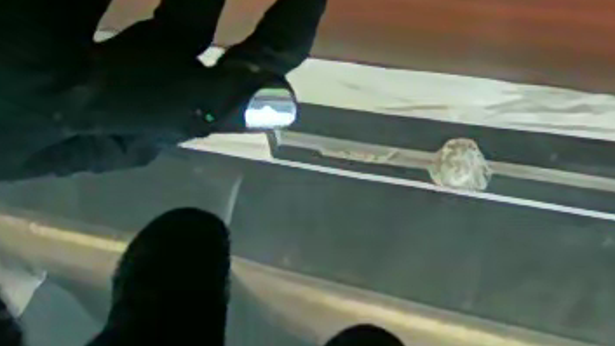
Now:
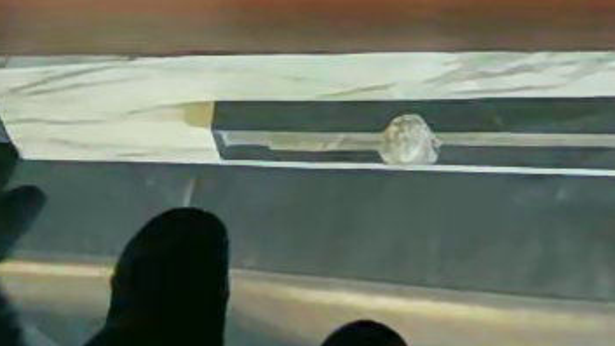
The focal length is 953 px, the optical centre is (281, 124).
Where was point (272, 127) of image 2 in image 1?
[325, 132]
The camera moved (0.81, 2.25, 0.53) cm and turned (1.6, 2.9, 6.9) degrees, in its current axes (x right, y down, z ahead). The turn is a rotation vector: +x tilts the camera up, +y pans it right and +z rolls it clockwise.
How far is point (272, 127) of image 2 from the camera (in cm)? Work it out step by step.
Same point in image 1: (325, 132)
Lens distortion: small
With the camera's turn undone = (325, 132) rotated by (-1.6, -2.9, -6.9) degrees = (279, 156)
Disparity in y = 156 - 127 = 29 px
Pixels from centre = 156 - 124 = 32 px
Depth = (focal length · move down - pixels from centre · move ahead) / disparity = (953 · 2.25 - 32 · 0.53) / 29 = (2144.25 - 16.96) / 29 = 2127.29 / 29 = 73.4 cm
